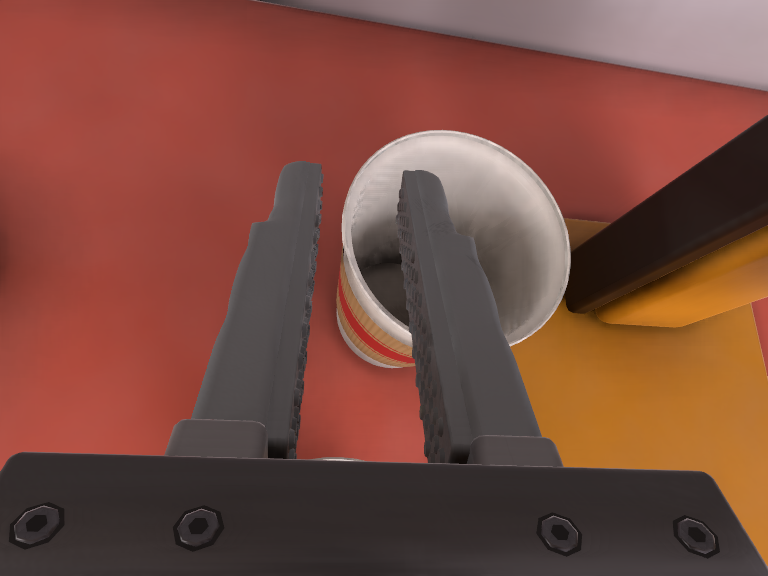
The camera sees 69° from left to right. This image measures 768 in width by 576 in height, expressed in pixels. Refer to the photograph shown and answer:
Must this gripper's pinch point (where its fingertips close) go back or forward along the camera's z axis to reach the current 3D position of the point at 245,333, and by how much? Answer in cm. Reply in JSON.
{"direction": "back", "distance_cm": 7.1}

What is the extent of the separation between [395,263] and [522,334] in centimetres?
12.5

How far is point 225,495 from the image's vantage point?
0.192 ft

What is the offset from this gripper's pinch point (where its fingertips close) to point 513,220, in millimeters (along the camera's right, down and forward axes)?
(63, -1, 79)

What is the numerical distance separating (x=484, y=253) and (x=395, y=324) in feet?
0.307

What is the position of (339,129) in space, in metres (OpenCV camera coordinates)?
(-0.027, -0.097, 0.343)

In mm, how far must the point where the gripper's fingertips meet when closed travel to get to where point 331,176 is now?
172

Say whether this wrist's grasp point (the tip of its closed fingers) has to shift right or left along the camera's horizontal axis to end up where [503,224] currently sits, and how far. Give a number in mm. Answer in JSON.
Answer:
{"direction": "right", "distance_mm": 60}

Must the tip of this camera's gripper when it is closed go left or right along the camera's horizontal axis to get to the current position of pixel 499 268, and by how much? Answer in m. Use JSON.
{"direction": "right", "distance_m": 0.061}

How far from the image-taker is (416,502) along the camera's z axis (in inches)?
2.37

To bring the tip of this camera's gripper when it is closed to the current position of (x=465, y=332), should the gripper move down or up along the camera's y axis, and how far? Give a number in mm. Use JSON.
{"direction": "down", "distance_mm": 36}

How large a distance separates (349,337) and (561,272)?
109 millimetres

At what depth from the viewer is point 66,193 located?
0.960 feet

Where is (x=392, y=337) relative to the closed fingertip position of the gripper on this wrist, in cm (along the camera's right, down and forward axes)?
(1.0, 4.7, 4.9)

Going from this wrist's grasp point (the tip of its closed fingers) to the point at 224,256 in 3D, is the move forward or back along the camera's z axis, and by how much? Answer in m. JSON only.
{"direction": "forward", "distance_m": 0.136}

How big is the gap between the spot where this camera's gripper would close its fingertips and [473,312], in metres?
0.072

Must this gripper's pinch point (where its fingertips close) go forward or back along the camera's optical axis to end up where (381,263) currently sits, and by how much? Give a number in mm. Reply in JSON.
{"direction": "forward", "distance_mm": 150}

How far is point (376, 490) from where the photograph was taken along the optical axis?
0.200 ft

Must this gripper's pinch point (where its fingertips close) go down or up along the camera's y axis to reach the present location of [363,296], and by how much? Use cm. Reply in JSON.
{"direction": "down", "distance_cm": 3.1}

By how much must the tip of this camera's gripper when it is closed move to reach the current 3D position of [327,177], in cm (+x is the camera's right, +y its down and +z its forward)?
(-2.6, -3.7, 16.5)
